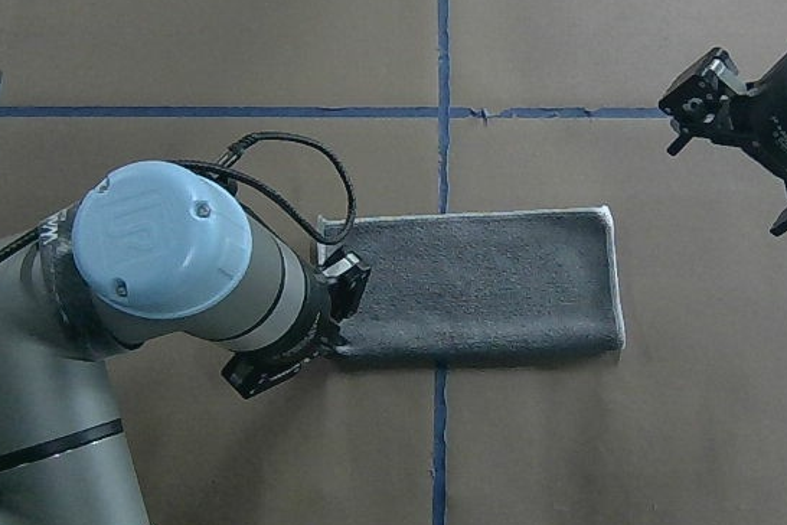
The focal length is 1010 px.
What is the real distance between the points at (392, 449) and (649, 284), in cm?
25.0
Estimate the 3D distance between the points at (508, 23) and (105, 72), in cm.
36.7
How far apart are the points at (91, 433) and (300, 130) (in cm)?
41.6
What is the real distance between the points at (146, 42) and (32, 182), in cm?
16.4
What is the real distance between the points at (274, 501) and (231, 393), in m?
0.09
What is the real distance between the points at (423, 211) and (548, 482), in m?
0.24
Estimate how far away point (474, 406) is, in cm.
80.2
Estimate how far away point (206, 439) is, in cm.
79.3
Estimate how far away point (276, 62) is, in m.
0.92
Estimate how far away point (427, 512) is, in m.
0.78
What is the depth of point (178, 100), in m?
0.90
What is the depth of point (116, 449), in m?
0.54
